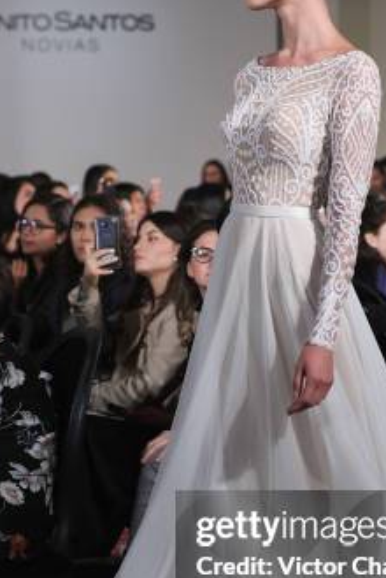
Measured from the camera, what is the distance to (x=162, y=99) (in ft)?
91.5

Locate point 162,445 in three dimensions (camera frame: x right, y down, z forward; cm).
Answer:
(-7, 35, 693)

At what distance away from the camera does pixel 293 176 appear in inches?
209

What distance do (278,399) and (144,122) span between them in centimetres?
2256

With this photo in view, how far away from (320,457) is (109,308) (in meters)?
4.76

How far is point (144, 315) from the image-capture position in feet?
29.3

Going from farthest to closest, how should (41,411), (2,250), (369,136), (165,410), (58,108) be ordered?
(58,108) > (2,250) > (165,410) > (41,411) > (369,136)

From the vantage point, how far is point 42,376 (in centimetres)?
672

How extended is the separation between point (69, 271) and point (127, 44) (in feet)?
54.8

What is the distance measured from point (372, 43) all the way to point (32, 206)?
1531 cm

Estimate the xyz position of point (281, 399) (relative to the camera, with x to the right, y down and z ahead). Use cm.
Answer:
(15, 19, 533)

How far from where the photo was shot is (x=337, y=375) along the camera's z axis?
5.37 meters

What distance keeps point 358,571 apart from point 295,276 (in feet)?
1.69

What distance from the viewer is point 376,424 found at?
538cm

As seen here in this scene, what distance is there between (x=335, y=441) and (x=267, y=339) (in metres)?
0.21

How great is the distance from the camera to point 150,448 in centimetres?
701

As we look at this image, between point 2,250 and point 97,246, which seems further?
point 2,250

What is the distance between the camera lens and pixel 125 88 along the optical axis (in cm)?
2766

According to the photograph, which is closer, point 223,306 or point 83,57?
point 223,306

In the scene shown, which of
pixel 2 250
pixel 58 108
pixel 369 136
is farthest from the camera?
pixel 58 108

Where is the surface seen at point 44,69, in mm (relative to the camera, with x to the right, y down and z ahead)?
(-1284, -1900, 27239)

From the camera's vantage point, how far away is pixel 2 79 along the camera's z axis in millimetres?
26972

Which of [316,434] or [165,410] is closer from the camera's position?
[316,434]
